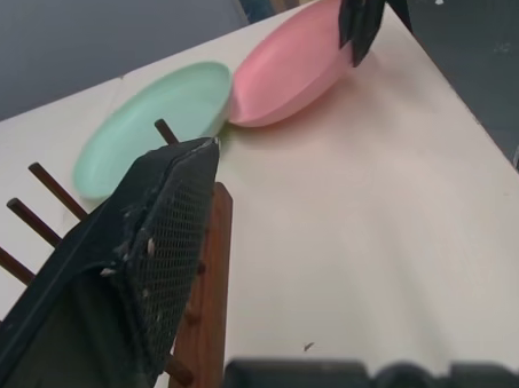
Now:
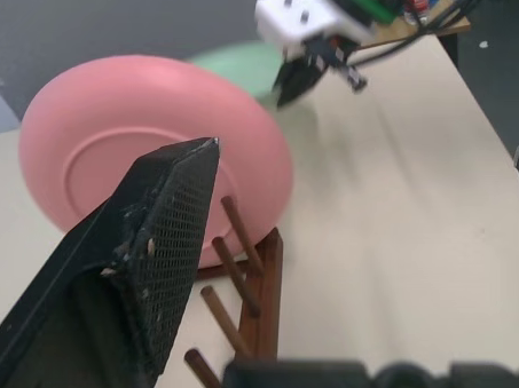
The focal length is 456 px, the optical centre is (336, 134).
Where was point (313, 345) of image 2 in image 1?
[268, 292]
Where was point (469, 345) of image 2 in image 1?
[424, 263]
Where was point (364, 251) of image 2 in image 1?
[315, 194]
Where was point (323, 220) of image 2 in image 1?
[271, 172]
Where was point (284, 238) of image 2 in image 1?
[233, 196]
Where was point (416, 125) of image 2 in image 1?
hidden
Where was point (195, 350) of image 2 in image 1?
hidden
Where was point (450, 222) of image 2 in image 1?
[399, 151]
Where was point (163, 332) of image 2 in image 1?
on the gripper
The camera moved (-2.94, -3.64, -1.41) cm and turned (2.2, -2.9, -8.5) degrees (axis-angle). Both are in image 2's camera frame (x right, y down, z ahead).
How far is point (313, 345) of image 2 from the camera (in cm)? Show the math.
Same point in image 1: (268, 292)
Lens distortion: small
Corrected for the turn = (268, 292) rotated by (-2.2, 2.9, 8.5) degrees = (267, 300)
Shift in x = 267 − 313 = -46 px
Pixels from centre = 267 − 336 = -69 px
Depth = (focal length × move right − pixels from centre × move ahead) ÷ shift = (456 × (-2.94) − (-69) × (-1.41)) ÷ (-46) = (-1340.64 − 97.29) ÷ (-46) = -1437.93 ÷ (-46) = 31.3 cm
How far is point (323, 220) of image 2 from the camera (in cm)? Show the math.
Same point in image 1: (271, 172)
Lens distortion: small
Corrected for the turn = (271, 172) rotated by (-2.2, 2.9, 8.5) degrees = (288, 181)
Shift in y = 181 − 220 = -39 px
Pixels from centre = 181 − 134 = 47 px
Depth = (focal length × move down − pixels from centre × move ahead) ÷ shift = (456 × (-3.64) − 47 × (-1.41)) ÷ (-39) = (-1659.84 − (-66.27)) ÷ (-39) = -1593.57 ÷ (-39) = 40.9 cm
